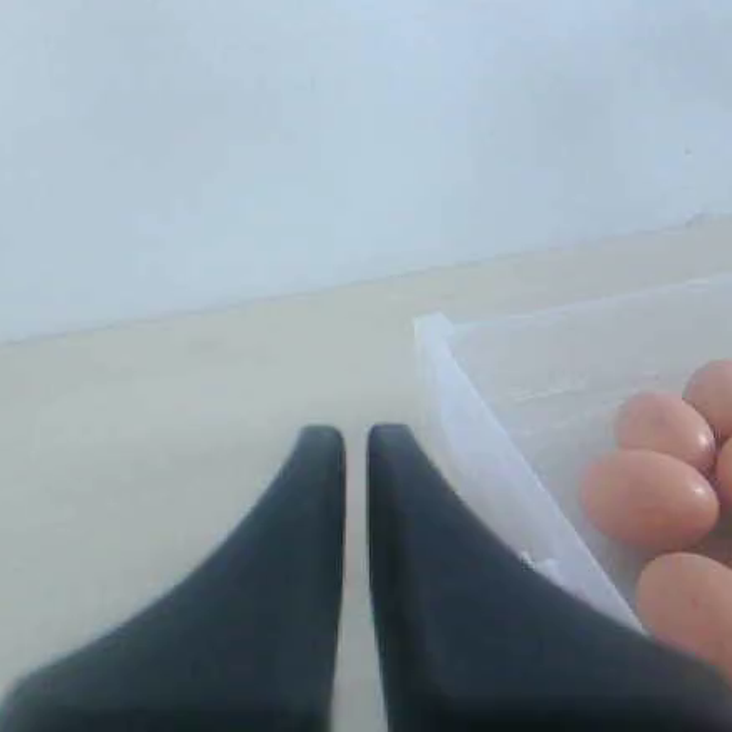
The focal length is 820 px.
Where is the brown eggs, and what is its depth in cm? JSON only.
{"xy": [650, 500], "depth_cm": 33.4}
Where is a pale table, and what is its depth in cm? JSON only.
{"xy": [79, 482], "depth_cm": 44.9}
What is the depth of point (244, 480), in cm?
43.2
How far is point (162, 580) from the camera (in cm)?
37.3
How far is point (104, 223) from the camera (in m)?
0.578
